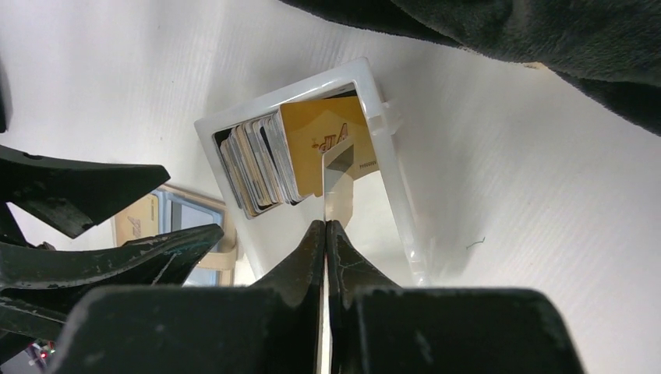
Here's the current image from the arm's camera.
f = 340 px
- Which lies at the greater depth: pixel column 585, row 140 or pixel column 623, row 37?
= pixel column 585, row 140
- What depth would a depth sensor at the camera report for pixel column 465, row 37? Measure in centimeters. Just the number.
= 16.8
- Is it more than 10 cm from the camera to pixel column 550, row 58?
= yes
